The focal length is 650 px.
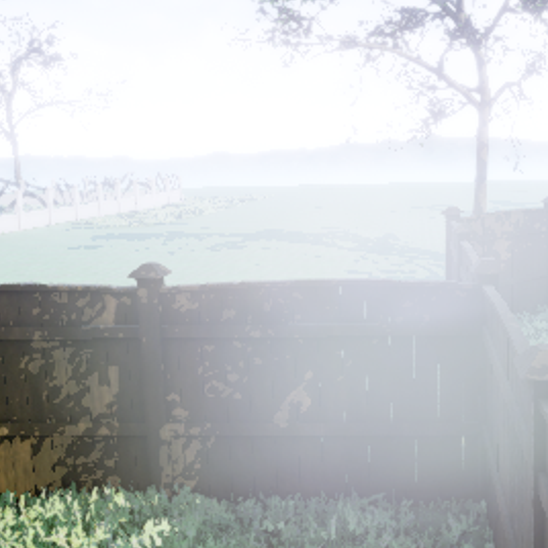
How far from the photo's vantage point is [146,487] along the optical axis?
7.31 meters

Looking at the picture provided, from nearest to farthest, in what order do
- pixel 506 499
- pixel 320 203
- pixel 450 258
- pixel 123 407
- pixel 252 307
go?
pixel 506 499 → pixel 252 307 → pixel 123 407 → pixel 450 258 → pixel 320 203

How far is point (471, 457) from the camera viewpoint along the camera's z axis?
649 cm

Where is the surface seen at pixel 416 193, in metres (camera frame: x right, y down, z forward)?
(15.13, -8.52, 67.04)

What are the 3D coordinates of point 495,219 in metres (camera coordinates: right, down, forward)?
(4.63, -1.12, 13.00)

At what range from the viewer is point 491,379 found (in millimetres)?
5686

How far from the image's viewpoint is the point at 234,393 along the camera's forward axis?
6915 millimetres

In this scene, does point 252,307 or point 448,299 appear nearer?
point 448,299

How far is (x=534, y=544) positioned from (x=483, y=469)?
3.19 m

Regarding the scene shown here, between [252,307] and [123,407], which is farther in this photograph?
[123,407]

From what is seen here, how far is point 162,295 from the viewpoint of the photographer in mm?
6892

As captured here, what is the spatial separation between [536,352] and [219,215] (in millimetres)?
45155

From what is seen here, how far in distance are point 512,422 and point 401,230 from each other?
29.8 m

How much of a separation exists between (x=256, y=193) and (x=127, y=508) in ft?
238

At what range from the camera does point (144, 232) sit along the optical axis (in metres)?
36.4

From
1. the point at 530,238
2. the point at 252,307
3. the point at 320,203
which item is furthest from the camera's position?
the point at 320,203

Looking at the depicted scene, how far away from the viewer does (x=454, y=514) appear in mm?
6401

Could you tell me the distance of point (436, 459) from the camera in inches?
259

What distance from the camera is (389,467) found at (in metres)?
6.70

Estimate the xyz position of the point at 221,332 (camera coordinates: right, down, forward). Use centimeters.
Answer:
(-48, 57, 679)

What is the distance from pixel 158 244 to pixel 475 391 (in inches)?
989

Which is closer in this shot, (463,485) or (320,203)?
(463,485)

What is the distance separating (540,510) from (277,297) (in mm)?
3724
